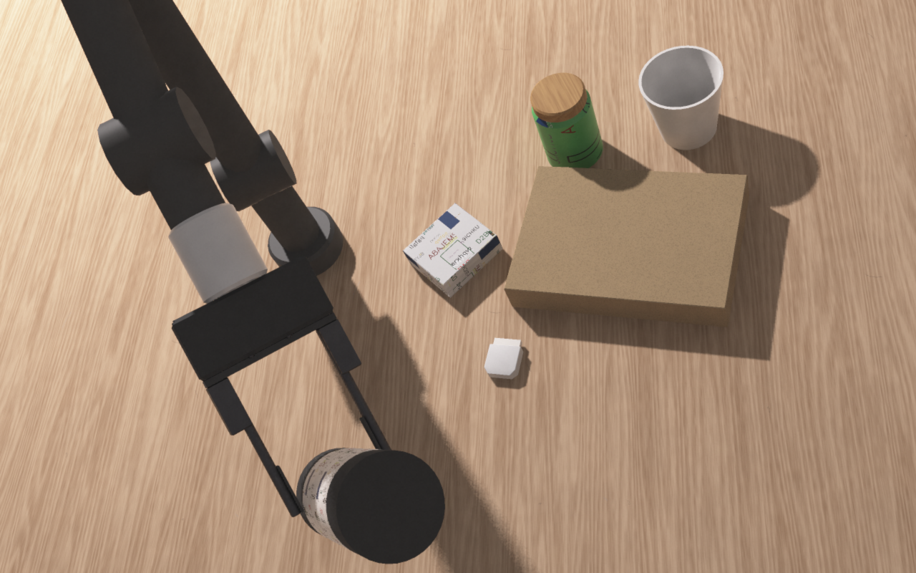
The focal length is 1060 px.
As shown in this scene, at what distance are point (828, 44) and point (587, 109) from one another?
300 mm

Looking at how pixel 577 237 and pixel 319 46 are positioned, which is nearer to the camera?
pixel 577 237

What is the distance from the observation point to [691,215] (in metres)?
1.086

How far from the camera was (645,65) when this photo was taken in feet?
3.760

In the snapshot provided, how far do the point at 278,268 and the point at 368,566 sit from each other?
1.108ft

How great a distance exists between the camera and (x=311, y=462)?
87.9cm

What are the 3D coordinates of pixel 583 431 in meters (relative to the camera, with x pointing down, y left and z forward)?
(0.142, -0.123, 1.037)

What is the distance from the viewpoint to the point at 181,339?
82.7 cm

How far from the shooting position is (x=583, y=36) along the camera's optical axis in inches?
51.69

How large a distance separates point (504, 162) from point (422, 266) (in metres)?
0.175

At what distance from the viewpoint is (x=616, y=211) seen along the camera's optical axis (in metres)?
1.115

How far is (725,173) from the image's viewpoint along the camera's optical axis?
1.148 m

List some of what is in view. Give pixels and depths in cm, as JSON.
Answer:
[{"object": "box", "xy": [453, 249], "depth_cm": 116.3}, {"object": "plug", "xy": [504, 358], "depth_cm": 109.1}]

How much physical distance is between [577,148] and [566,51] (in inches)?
7.88

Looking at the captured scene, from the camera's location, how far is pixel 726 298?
102.6cm

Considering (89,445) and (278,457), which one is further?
(89,445)

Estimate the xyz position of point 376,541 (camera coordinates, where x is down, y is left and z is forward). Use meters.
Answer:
(0.172, 0.055, 0.713)

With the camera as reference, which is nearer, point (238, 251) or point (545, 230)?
point (238, 251)
